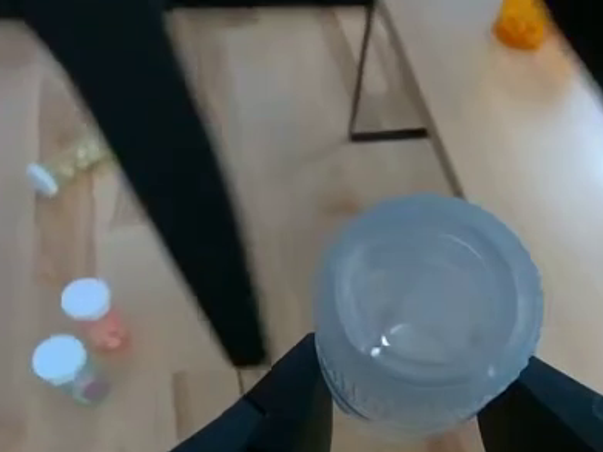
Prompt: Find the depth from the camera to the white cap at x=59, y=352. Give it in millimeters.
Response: Maybe 279 millimeters.

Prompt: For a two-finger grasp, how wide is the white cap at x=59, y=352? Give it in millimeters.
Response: Approximately 29 millimeters.

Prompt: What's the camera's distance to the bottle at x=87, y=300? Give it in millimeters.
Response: It's roughly 297 millimeters from the lens.

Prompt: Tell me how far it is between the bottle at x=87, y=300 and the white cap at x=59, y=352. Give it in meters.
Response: I'd say 0.034 meters.

